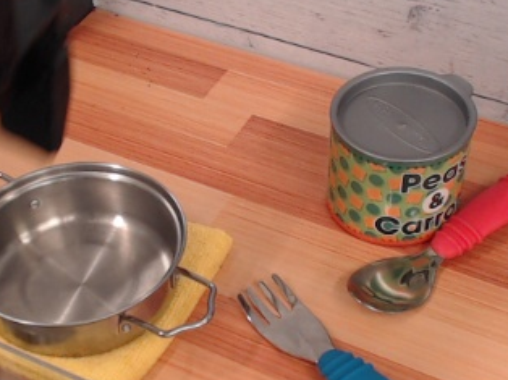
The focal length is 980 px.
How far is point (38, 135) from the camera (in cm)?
39.1
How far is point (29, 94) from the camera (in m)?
0.377
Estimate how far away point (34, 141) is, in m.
0.395
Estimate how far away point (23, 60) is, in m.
0.358
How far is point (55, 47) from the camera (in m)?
0.359
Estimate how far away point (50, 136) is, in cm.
38.7
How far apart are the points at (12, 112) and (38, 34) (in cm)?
4.4
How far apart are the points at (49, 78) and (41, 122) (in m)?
0.027
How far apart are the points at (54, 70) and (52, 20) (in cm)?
2.2
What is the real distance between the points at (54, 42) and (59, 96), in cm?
2.2
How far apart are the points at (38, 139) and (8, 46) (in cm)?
6.9
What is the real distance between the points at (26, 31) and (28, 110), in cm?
4.8
